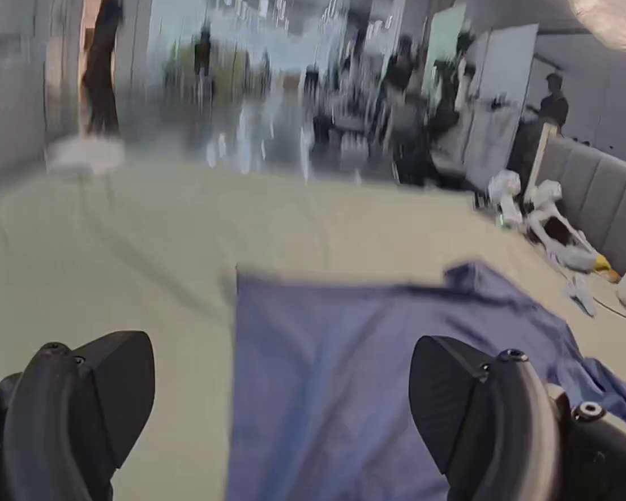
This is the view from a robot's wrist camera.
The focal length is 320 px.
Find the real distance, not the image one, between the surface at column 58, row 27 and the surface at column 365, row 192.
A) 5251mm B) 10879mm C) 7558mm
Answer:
C
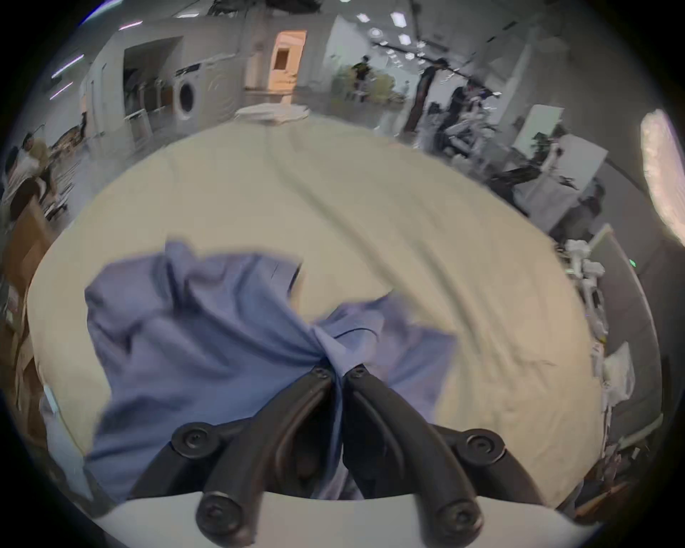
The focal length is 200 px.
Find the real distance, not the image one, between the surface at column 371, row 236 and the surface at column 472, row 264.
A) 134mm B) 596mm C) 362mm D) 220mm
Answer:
D
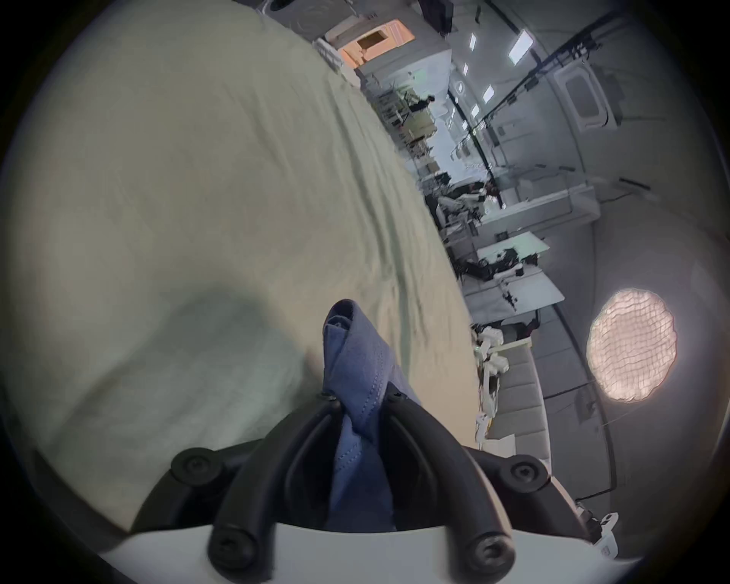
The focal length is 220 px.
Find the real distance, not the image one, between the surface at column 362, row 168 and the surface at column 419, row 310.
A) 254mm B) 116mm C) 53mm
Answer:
A
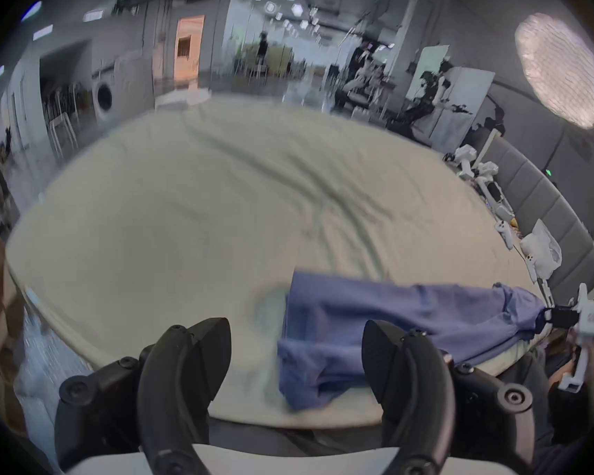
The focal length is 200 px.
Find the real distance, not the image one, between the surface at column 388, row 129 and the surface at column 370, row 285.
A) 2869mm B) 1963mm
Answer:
A
